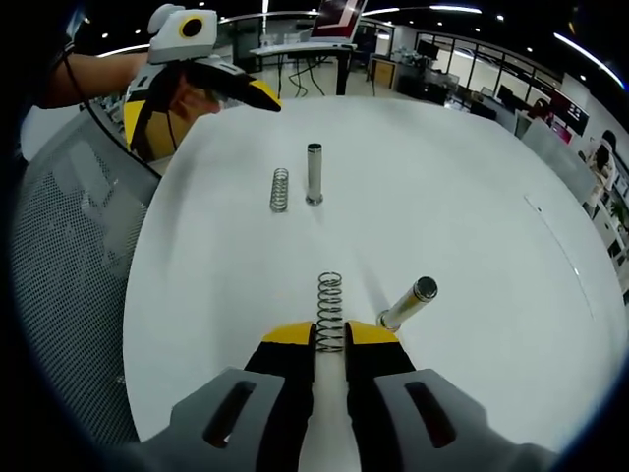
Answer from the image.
the pin at (405,304) depth (from camera): 9 cm
point (150,219) / the pin at (405,304) distance: 26 cm
point (150,219) distance to camera: 18 cm
point (268,229) distance from lens: 17 cm
point (269,335) depth (from camera): 9 cm
closest to lens, point (154,220) or point (246,358): Point (246,358)
